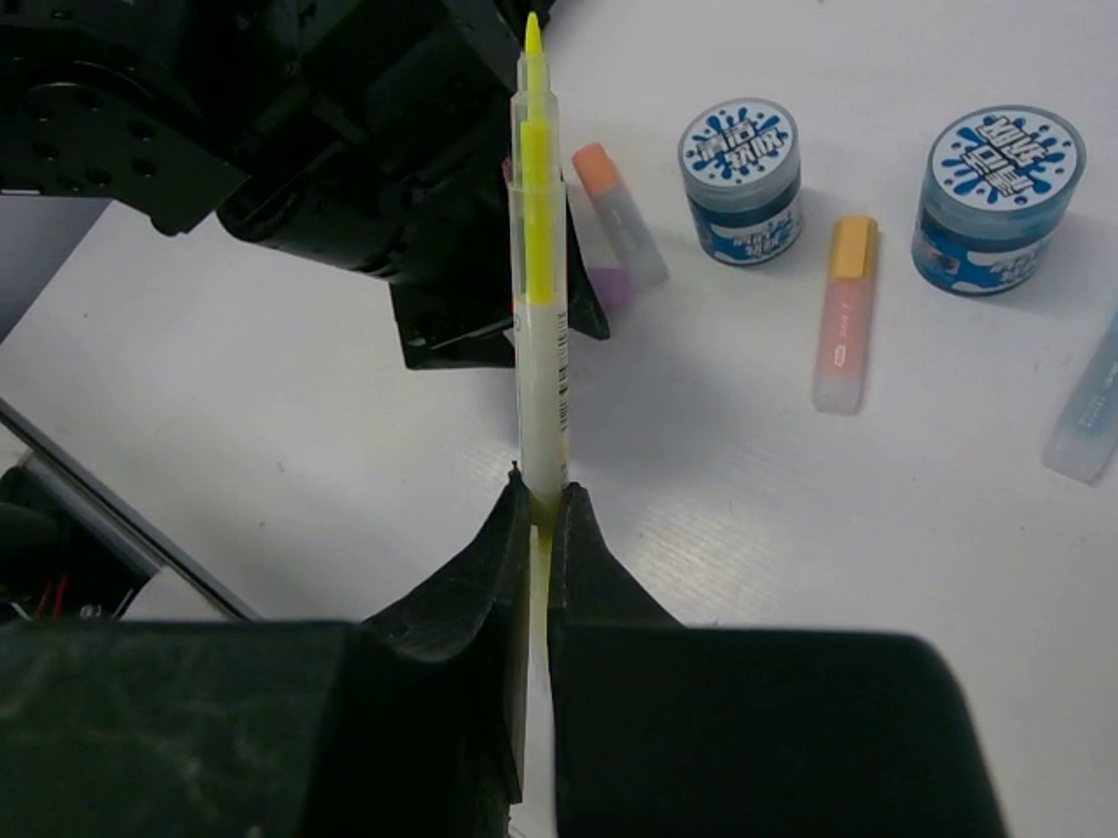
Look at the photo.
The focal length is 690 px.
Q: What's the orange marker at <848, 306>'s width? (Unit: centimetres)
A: 2.5cm.
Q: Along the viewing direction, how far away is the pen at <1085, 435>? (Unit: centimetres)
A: 31.3cm.
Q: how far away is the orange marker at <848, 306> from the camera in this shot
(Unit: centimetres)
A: 36.9cm.
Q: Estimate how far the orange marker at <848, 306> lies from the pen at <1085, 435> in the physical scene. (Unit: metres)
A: 0.125m.
